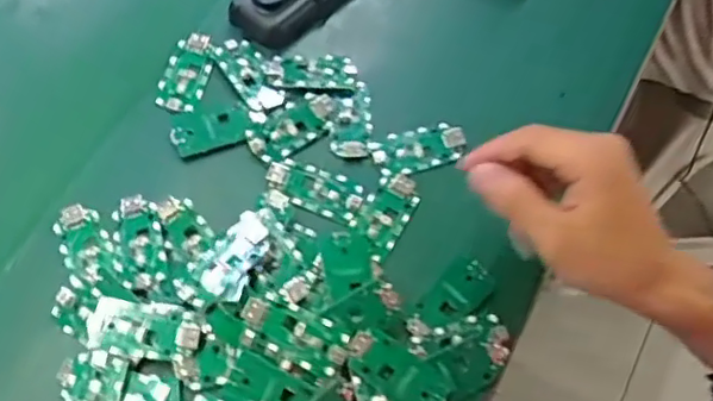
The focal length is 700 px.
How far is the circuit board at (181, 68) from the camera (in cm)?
48.7
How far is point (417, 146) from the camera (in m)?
0.47
